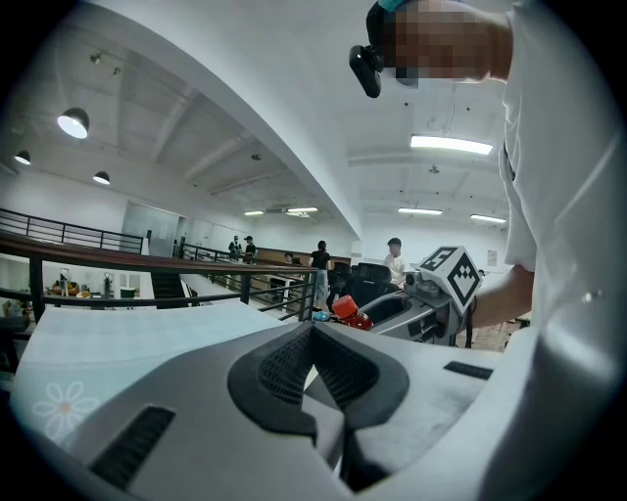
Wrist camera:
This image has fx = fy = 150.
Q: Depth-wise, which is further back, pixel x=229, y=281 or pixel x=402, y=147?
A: pixel x=229, y=281
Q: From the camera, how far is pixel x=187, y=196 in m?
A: Approximately 4.92m.
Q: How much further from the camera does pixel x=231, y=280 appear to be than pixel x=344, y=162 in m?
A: About 0.50m.
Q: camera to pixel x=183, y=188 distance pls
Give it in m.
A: That's 4.69m.
